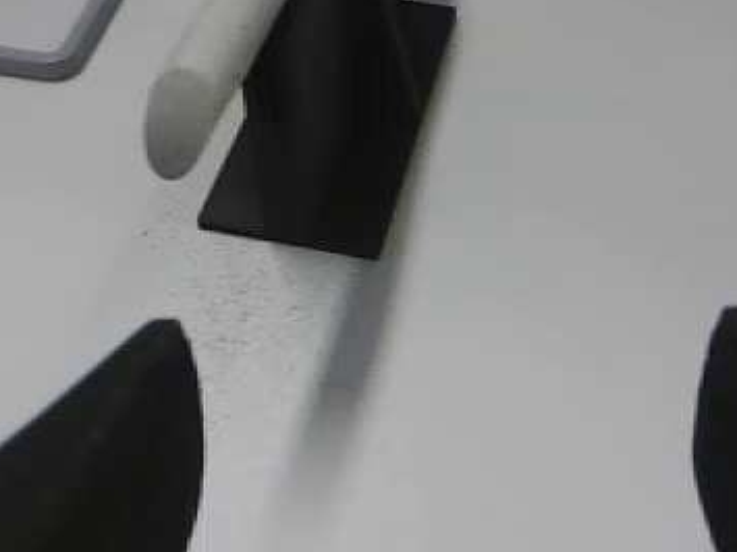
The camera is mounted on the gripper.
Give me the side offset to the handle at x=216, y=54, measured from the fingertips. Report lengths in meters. left by 0.06 meters
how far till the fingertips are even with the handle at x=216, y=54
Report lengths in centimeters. around 17 centimeters
